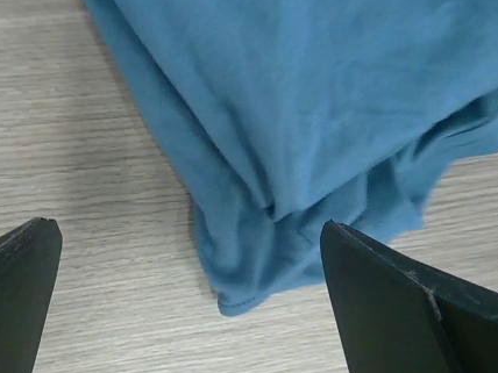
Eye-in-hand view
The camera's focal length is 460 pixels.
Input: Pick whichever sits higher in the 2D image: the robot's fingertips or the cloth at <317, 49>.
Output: the cloth at <317, 49>
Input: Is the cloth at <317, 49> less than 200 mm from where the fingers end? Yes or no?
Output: yes
